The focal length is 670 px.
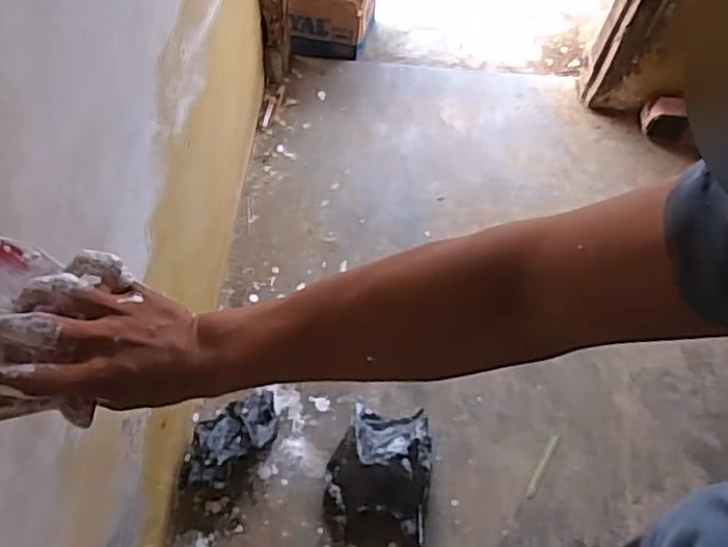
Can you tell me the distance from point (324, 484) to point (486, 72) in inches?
44.38

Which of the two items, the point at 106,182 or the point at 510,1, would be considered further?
the point at 510,1

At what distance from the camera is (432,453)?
1275mm

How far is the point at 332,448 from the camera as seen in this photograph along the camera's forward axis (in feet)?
4.252

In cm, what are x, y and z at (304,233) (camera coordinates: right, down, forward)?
(-13.5, -9.3, 150.2)

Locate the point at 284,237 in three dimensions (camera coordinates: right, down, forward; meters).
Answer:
(-0.181, -0.083, 1.489)

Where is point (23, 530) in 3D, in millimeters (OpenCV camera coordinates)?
(-308, 230, 607)

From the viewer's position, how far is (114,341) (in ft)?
1.434

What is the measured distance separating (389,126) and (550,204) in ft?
1.367

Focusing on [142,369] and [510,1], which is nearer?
[142,369]

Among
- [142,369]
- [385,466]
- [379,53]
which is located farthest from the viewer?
[379,53]

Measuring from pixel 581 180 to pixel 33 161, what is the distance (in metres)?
1.342

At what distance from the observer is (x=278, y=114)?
161.9cm

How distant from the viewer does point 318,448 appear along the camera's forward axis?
50.84 inches

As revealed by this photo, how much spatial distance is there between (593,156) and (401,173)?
450 millimetres

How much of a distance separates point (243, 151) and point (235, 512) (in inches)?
28.13

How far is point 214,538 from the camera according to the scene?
3.913ft

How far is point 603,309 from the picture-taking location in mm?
367

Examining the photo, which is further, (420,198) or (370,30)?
(370,30)

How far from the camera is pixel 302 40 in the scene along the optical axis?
166.0 cm

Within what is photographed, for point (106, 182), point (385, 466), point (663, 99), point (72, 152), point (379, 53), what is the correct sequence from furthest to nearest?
1. point (379, 53)
2. point (663, 99)
3. point (385, 466)
4. point (106, 182)
5. point (72, 152)

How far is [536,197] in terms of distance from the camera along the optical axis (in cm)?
159.7

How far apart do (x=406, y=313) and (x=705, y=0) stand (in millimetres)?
1356
